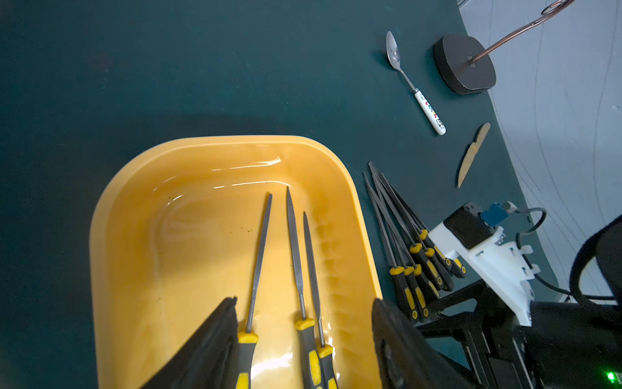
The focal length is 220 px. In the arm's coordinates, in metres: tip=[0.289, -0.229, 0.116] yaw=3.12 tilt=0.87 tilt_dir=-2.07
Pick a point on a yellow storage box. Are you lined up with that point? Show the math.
Yellow storage box: at (188, 218)
Spot straight below the gripper: (251, 285)
Gap right in the image: about -0.053 m
Gap up in the image: about 0.049 m
Image right, in the arm's axes = (cos(yaw), sin(yaw)) = (cos(3.12), sin(3.12)) = (-1.000, 0.022)
Image up, in the arm's axes = (-sin(yaw), cos(yaw)) = (-0.022, -1.000)
Move = gap right * image right + gap up * image up = -0.053 * (-1.000, 0.022) + 0.049 * (-0.022, -1.000) = (0.052, -0.050) m
New position = tip + move = (0.289, -0.229) + (0.052, -0.050) = (0.341, -0.279) m
Length of the move = sqrt(0.052^2 + (-0.050)^2) = 0.072 m
Lined up (within 0.02 m)? 0.072 >= 0.02, so no
